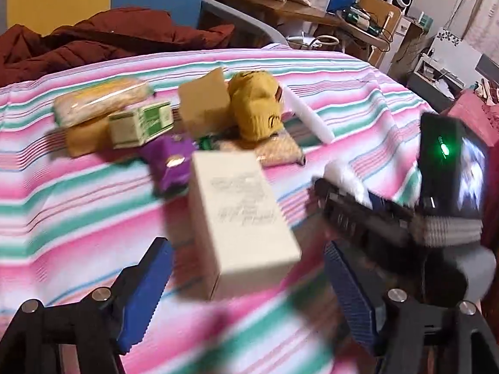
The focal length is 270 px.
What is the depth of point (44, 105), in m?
0.263
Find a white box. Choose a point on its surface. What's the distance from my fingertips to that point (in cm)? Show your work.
Where the fingertips would meet: at (247, 238), depth ≈ 13.1 cm
White box: at (248, 246), depth ≈ 14.6 cm
Forward = object depth - fingertip depth = 14.6 - 13.1 = 1.5 cm
Right of the fingertips ≈ 0.0 cm
Down from the fingertips ≈ 0.9 cm
Straight-line distance = √(forward² + right² + down²) = √(1.5² + 0.0² + 0.9²) = 1.7 cm
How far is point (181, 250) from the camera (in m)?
0.187
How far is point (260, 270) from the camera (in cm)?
14.3
